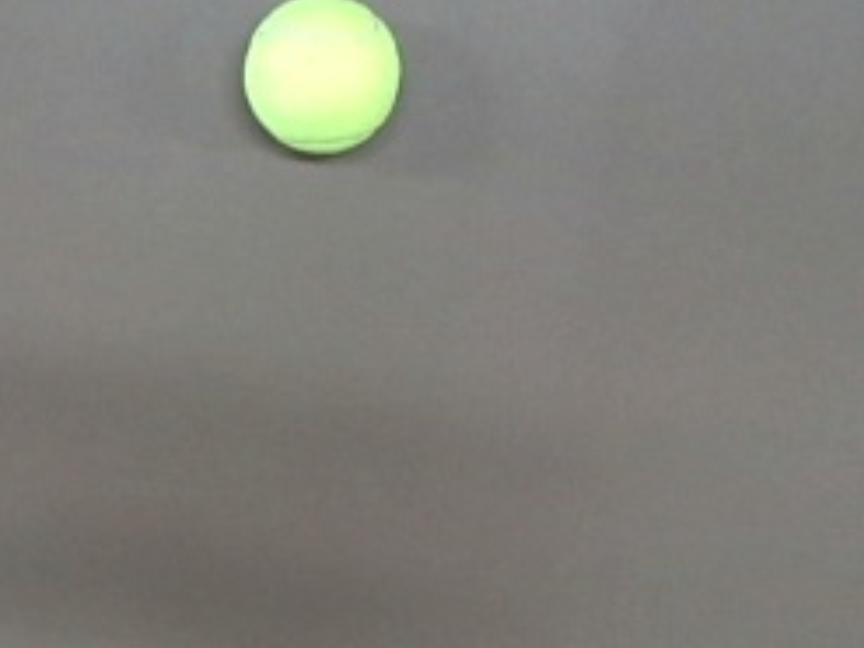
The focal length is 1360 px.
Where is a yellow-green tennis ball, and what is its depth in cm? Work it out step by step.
Pixel: (323, 68)
Opposite edges: (243, 73), (400, 73)
Apparent size = 400 - 243 = 157 px
Actual size ≈ 6.5 cm
Distance from the camera = focal length × actual size / apparent size = 1360 × 6.5 / 157 = 56.3 cm
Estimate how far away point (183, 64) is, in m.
0.604
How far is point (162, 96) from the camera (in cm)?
60.7
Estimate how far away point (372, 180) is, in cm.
61.3
